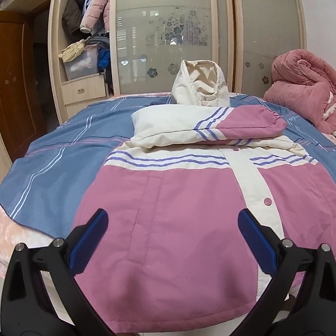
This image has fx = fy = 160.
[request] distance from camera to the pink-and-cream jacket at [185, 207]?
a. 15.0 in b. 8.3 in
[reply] b
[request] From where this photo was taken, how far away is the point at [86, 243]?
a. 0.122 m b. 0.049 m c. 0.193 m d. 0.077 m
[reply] d
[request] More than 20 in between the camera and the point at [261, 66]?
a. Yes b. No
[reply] a
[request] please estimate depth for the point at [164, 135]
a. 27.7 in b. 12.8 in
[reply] b
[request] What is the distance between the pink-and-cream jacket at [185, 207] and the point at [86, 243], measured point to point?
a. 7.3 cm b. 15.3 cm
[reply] b
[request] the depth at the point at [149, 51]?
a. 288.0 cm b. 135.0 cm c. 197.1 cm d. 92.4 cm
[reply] d
